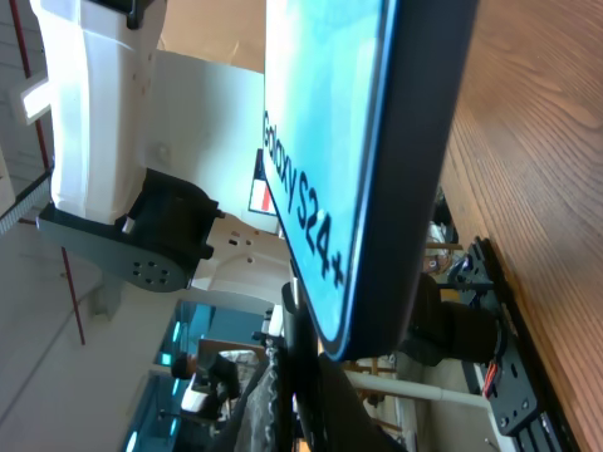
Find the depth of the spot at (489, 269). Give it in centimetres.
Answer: 51.1 cm
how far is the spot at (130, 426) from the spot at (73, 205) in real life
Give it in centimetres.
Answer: 512.6 cm
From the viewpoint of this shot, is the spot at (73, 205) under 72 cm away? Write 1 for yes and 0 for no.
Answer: 1
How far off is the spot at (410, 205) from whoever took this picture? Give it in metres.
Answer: 0.039 m
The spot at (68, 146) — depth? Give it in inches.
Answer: 11.3 in
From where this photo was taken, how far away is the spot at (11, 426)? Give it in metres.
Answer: 4.210 m
